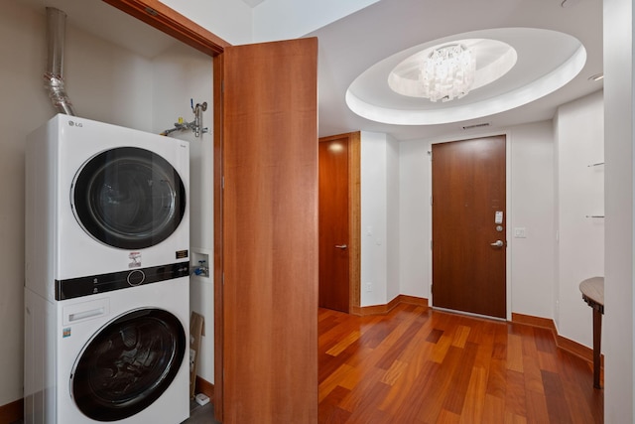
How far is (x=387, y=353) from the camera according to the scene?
2.37 m

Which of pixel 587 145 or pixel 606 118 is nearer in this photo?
pixel 606 118

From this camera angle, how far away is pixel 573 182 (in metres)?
2.38

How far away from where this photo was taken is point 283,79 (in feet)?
4.47

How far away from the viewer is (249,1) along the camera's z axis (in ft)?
5.26

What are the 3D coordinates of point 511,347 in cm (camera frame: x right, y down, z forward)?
(191, 133, 250)

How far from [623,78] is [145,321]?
7.46 ft

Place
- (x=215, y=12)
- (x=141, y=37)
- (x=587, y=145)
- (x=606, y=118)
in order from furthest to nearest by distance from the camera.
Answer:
(x=587, y=145) > (x=141, y=37) > (x=215, y=12) > (x=606, y=118)

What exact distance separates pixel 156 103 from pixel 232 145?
4.08 feet

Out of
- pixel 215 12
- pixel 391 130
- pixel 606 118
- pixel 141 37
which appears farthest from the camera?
pixel 391 130

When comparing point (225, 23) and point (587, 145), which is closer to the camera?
point (225, 23)

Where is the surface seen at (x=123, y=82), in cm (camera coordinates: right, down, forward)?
(-154, -102, 201)

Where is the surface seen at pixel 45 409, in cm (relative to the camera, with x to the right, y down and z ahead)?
(-127, 92, 118)

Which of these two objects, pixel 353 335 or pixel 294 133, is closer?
pixel 294 133

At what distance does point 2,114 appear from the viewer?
5.07 feet

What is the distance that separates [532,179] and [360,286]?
2.39 meters

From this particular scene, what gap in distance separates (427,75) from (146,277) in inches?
97.2

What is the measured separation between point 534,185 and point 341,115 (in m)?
2.38

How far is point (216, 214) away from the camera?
1.50 meters

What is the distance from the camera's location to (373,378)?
6.57ft

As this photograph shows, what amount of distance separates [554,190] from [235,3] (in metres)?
3.51

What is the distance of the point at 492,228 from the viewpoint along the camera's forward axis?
10.3 feet

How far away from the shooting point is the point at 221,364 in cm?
149
